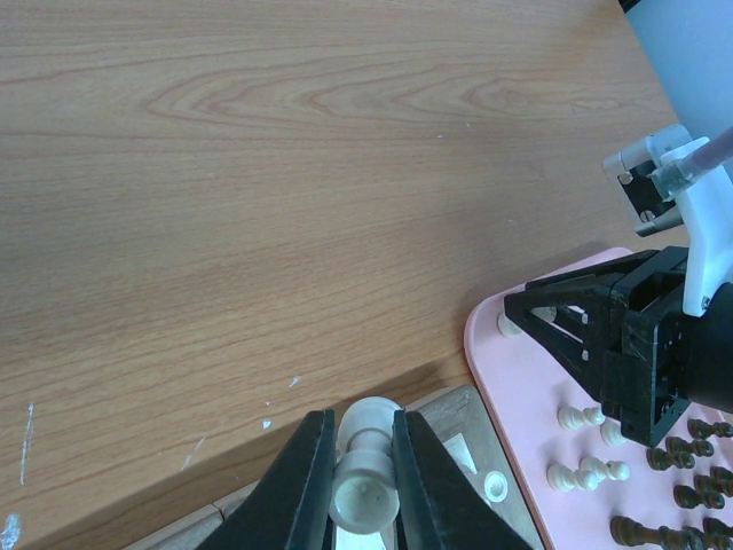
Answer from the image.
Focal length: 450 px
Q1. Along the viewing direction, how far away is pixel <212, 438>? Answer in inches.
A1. 8.0in.

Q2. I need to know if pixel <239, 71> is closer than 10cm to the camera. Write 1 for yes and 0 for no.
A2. 0

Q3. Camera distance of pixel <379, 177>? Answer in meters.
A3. 0.296m.

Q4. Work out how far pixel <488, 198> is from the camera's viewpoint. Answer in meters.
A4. 0.338m.

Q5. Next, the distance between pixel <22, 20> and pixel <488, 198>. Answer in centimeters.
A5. 29.8cm.

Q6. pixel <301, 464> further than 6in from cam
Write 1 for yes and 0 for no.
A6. 0

